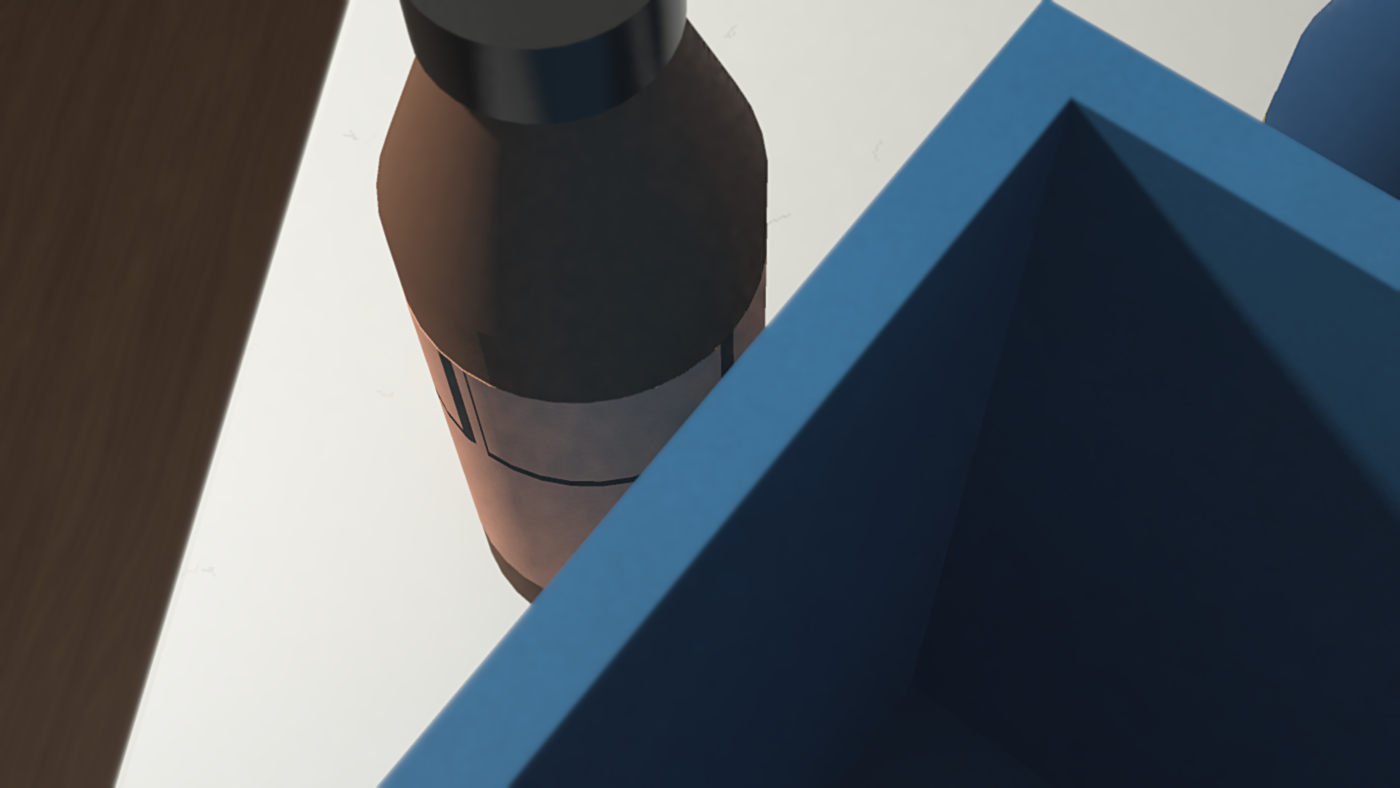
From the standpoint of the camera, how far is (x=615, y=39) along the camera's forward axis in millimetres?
186

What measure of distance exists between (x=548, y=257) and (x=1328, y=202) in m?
0.090

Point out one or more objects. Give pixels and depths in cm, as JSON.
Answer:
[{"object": "bottle", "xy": [570, 248], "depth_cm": 21.1}]

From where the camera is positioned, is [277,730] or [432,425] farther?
[432,425]

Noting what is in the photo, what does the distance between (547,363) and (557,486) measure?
0.039 metres

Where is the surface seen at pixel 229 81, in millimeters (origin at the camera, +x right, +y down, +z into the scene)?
(-360, -239, 1448)

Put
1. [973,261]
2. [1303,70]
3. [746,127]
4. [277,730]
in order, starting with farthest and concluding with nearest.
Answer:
[277,730]
[1303,70]
[746,127]
[973,261]

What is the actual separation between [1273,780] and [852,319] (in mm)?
123

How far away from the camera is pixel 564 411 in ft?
0.777

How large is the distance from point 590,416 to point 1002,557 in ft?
0.183

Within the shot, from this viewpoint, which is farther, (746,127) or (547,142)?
(746,127)

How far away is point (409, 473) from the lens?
12.97 inches

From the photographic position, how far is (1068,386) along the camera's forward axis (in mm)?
196

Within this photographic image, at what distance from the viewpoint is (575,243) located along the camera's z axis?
210 mm

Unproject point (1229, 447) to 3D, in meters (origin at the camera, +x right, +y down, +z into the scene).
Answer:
(0.052, 0.005, 0.184)

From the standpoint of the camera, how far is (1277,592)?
0.201 metres

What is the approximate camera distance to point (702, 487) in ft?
0.469

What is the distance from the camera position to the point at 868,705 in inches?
10.94
